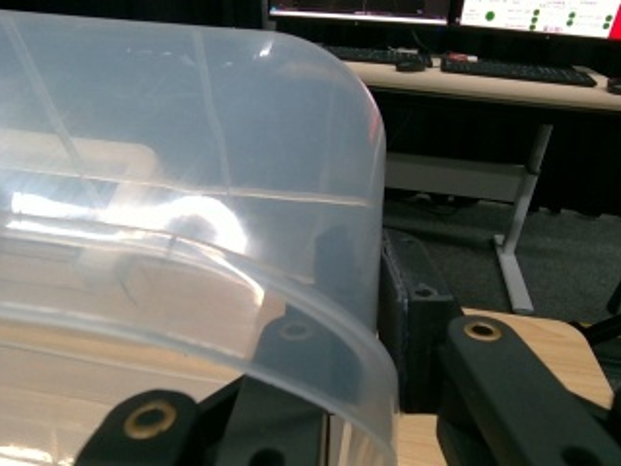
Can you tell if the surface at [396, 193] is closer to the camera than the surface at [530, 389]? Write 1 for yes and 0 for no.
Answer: 0
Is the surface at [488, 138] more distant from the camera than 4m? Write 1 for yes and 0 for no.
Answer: 0
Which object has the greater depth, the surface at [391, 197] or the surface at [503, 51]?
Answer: The surface at [391, 197]
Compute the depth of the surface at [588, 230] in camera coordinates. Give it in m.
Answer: 1.97m
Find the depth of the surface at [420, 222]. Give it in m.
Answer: 1.99m
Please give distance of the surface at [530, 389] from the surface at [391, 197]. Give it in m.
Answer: 2.17m
